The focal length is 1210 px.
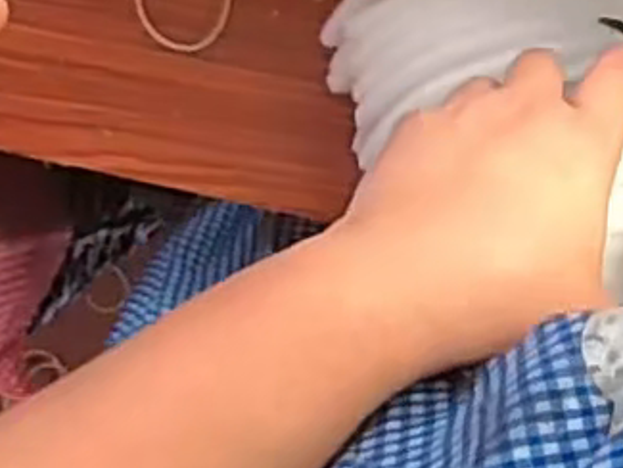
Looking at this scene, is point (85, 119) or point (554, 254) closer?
point (554, 254)

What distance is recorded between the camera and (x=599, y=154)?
0.35m

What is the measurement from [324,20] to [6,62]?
0.453ft

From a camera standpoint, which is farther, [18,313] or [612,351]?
[18,313]

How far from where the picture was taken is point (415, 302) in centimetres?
32.1

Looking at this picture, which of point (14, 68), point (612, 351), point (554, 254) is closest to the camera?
point (612, 351)

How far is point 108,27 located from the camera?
0.54m

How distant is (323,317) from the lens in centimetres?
31.6

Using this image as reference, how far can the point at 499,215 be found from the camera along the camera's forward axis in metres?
0.33

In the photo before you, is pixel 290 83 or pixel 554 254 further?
pixel 290 83

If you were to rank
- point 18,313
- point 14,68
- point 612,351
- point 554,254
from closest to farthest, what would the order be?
point 612,351, point 554,254, point 14,68, point 18,313

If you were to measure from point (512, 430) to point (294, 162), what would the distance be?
29.0 centimetres

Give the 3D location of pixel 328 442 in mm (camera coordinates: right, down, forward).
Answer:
(5, 56, 323)

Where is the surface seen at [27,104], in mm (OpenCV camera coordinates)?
(-123, -56, 539)

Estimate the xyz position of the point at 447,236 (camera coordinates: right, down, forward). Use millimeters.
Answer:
(37, 1, 326)

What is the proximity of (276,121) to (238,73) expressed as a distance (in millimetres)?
27

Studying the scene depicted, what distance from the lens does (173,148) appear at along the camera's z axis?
0.55 metres

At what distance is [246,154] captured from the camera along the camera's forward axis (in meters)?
0.55

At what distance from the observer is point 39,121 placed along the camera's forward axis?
54.1 centimetres

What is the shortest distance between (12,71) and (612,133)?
11.18 inches

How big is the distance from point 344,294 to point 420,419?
42mm

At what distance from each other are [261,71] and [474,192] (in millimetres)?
223

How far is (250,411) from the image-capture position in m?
0.31
